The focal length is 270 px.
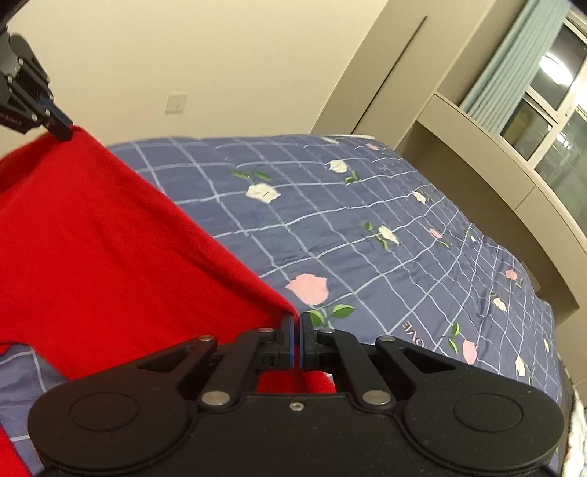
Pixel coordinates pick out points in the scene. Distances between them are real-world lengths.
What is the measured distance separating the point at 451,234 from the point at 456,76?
1.116 meters

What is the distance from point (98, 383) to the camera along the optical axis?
5.1 centimetres

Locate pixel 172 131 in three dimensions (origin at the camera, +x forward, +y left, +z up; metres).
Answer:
(1.050, 0.557, 0.541)

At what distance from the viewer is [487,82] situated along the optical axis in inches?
44.94

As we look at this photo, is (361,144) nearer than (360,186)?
No

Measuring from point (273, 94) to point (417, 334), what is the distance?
4.338ft

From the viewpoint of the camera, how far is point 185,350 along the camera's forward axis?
80 millimetres

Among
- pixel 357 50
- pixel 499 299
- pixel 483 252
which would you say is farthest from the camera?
pixel 357 50

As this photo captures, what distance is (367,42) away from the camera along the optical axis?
3.926 ft

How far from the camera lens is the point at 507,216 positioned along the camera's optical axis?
1.110 m

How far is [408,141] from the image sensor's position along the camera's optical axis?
1.335 metres

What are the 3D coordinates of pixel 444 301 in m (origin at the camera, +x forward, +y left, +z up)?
(0.413, -0.246, -0.081)

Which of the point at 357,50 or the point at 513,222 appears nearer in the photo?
the point at 513,222

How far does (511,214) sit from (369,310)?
4.258 ft

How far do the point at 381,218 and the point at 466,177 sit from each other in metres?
1.119

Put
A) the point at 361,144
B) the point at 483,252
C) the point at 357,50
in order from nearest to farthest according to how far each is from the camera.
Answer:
the point at 483,252
the point at 361,144
the point at 357,50

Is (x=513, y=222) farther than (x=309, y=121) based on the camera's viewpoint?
No

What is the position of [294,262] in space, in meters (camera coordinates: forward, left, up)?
(0.318, 0.005, -0.010)

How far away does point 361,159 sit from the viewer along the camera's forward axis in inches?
25.67

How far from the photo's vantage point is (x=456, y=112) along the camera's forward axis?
105.0cm

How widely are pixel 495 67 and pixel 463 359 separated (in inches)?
69.69

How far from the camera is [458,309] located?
1.385 feet

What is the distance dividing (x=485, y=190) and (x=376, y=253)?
1201 mm
